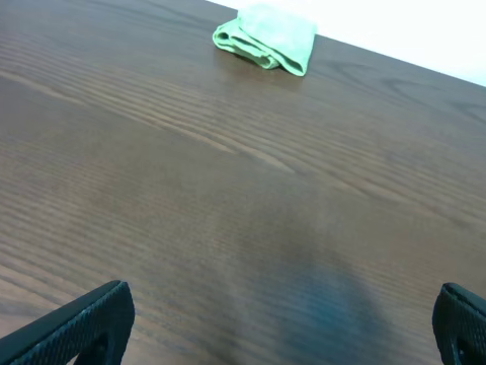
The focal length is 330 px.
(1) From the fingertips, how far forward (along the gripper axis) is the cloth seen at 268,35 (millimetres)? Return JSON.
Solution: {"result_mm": 408}
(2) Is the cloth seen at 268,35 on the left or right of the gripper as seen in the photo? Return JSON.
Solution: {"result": "left"}
